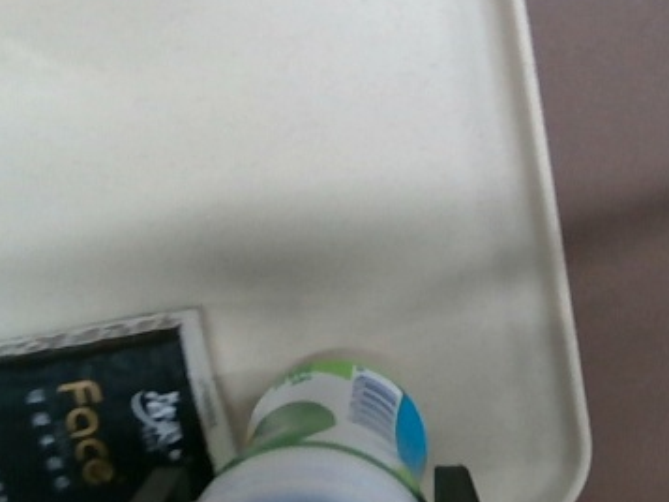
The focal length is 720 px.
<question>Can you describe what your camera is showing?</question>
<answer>I see a cream tray on a brownish surface, with a black packet marked 'Face' and a white, green and blue container near the bottom edge of the view.</answer>
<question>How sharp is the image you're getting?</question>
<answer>Soft and somewhat blurry</answer>
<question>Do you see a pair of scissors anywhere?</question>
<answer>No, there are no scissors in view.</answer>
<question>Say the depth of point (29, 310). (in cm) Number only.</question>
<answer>22.8</answer>
